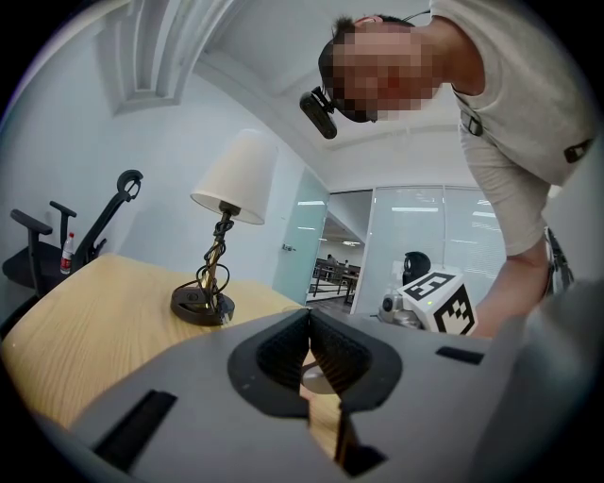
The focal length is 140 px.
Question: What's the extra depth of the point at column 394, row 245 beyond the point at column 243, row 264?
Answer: Looks like 0.27m.

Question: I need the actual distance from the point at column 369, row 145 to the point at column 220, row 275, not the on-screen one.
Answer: They're about 3.29m apart.

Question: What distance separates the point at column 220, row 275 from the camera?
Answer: 1.37m, roughly.

